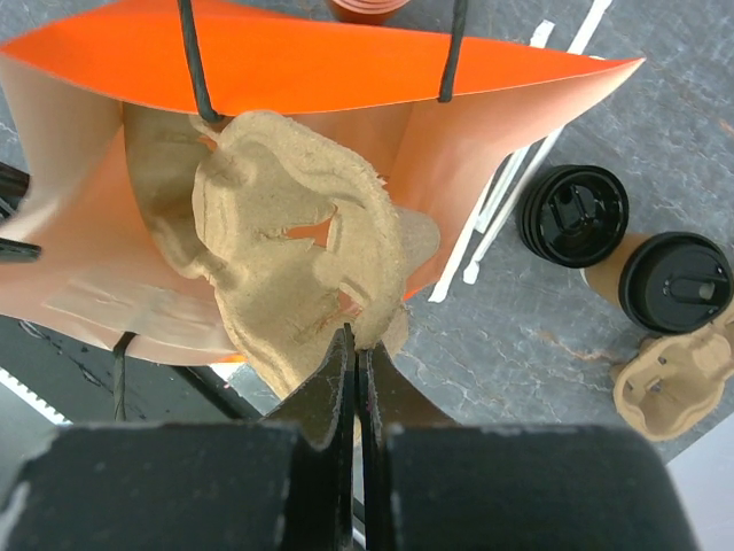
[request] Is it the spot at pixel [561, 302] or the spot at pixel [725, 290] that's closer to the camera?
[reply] The spot at pixel [725, 290] is nearer.
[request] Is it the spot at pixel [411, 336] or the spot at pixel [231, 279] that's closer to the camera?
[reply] The spot at pixel [231, 279] is nearer.
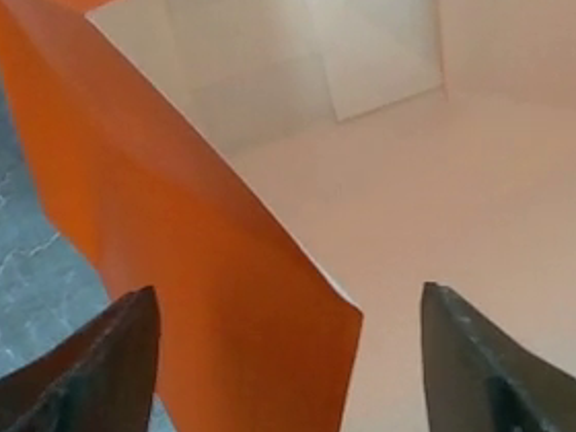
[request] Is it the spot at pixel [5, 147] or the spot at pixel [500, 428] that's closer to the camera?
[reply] The spot at pixel [500, 428] is nearer.
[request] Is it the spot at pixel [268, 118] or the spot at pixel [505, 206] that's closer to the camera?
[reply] The spot at pixel [505, 206] is nearer.
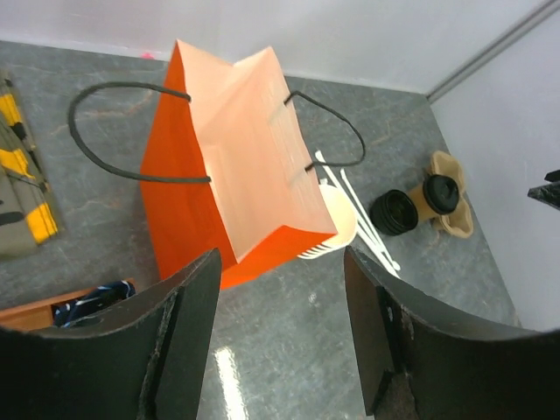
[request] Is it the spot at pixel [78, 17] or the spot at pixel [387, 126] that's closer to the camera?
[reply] The spot at pixel [78, 17] is nearer.
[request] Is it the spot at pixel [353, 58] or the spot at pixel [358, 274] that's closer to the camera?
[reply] The spot at pixel [358, 274] is nearer.
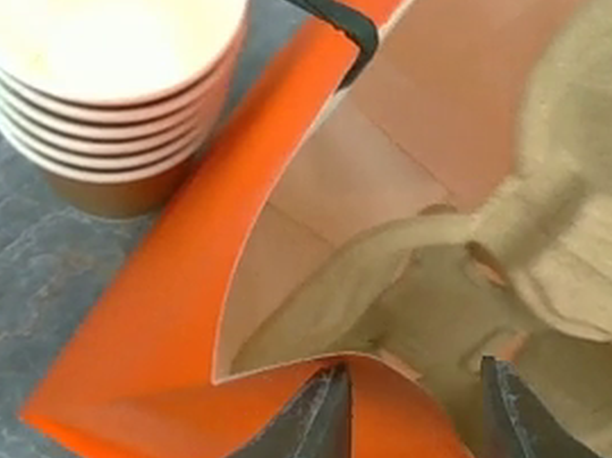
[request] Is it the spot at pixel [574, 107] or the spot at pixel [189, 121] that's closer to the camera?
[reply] The spot at pixel [574, 107] is nearer.
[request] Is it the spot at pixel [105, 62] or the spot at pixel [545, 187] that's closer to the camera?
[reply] The spot at pixel [545, 187] is nearer.
